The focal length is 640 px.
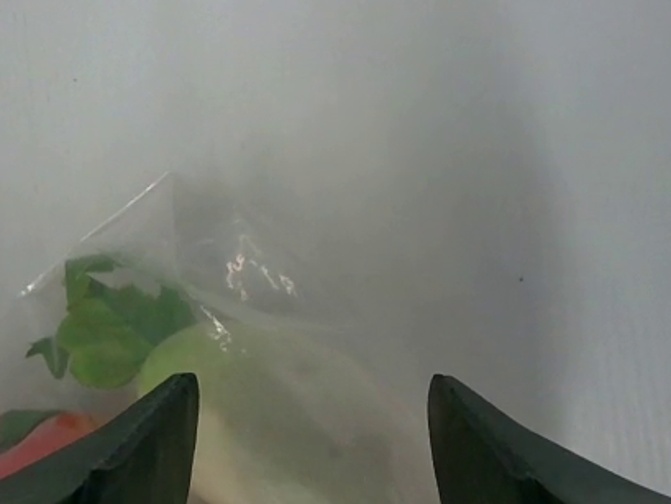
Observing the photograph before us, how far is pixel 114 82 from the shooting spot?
0.783 feet

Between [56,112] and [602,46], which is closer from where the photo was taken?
[602,46]

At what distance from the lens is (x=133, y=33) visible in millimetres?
239

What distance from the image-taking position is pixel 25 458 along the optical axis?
0.549 feet

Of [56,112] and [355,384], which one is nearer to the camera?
[355,384]

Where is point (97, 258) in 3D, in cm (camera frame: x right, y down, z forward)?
(-8.0, 0.2, 21.5)

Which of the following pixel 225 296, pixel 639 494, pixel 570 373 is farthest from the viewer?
pixel 225 296

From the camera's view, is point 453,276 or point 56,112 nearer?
point 453,276

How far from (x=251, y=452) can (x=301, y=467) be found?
17 mm

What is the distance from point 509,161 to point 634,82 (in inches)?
1.72

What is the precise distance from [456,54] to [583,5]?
0.041 metres

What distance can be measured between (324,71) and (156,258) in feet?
0.283

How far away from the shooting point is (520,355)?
7.83 inches

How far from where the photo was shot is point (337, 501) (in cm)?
19.9

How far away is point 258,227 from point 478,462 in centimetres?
13.5

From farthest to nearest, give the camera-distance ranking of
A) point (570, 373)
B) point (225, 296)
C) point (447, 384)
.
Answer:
point (225, 296) → point (570, 373) → point (447, 384)

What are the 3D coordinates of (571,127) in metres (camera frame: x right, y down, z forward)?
(0.073, -0.038, 0.205)

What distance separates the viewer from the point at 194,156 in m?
0.229

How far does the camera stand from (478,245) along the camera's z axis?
8.11 inches

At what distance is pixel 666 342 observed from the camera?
19.1 centimetres

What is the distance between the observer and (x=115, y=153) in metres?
0.235

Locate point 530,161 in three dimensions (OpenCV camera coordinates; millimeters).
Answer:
(61, -28, 206)

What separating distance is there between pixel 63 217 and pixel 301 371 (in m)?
0.106
